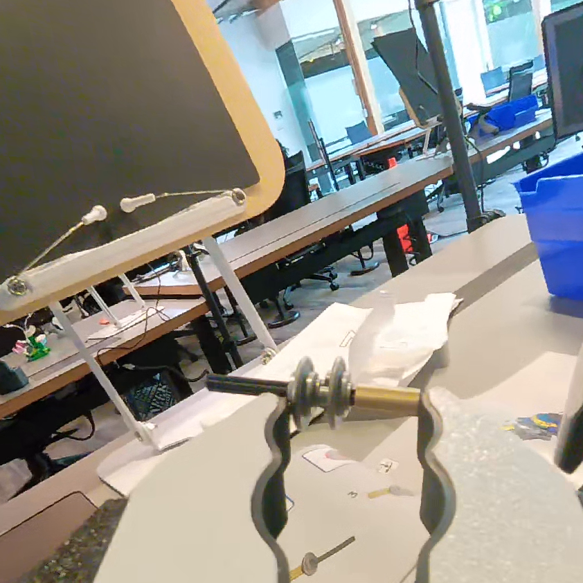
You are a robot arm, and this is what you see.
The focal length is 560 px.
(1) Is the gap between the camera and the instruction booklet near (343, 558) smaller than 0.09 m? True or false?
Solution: false
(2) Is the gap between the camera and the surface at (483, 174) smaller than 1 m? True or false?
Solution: false
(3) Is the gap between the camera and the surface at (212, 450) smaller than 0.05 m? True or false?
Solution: false
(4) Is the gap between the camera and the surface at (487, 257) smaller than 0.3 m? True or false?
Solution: false
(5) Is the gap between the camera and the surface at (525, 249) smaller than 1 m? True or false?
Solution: true
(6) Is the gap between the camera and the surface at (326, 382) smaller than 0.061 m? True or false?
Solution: false
